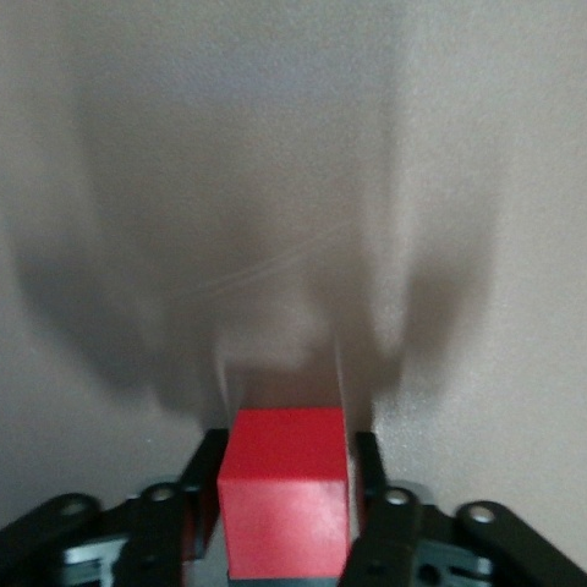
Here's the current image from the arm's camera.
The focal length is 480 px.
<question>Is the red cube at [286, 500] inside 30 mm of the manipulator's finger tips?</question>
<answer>Nope.</answer>
